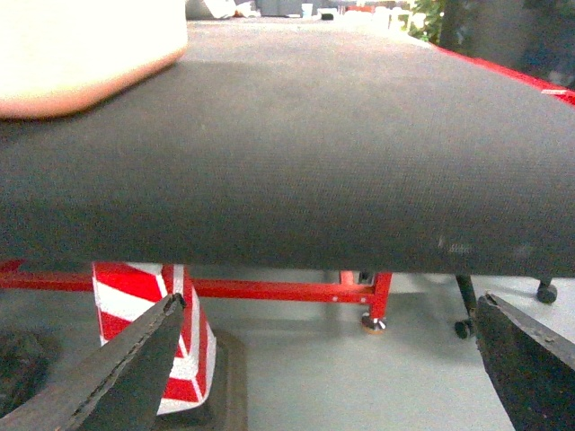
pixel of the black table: x=359, y=162
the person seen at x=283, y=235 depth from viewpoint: person not found
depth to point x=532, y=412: 8 cm
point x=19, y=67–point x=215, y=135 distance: 12 cm
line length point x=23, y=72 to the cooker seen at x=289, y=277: not in this picture
